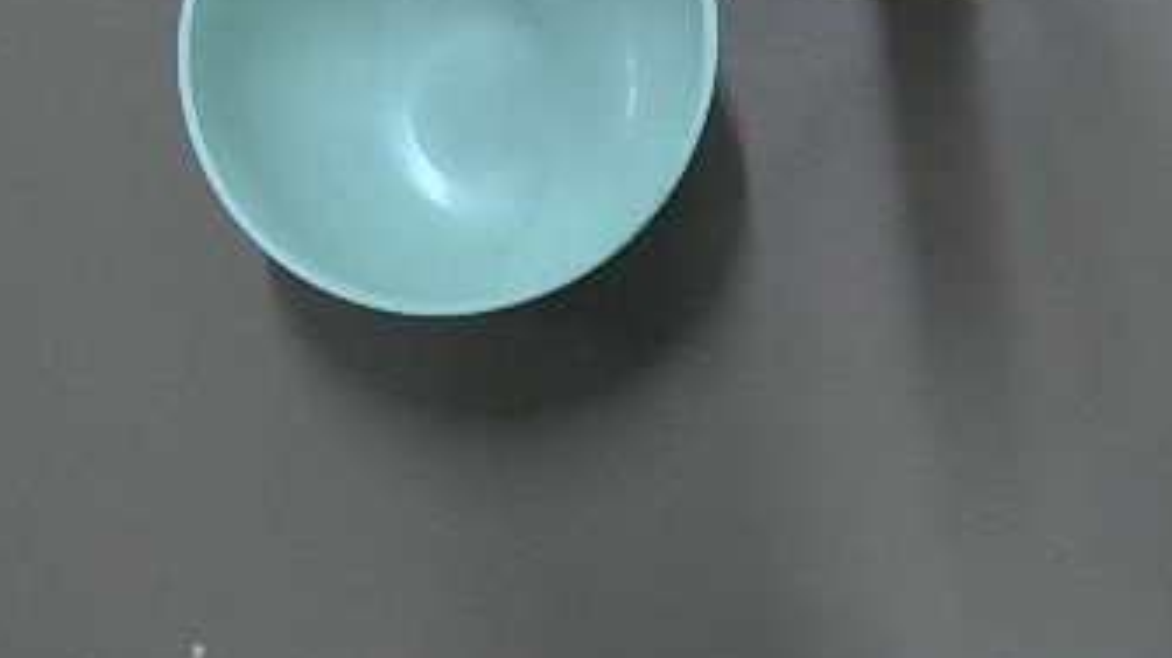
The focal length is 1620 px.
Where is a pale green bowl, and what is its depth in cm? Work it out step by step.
Location: (449, 47)
Edges: (180, 47), (715, 47)
Span in the image = 715 - 180 = 535 px
True span ≈ 13.3 cm
Depth = focal length × true span / span in the image = 1620 × 13.3 / 535 = 40.3 cm
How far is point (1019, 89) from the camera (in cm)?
44.3
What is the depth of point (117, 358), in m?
0.455
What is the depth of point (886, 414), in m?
0.440
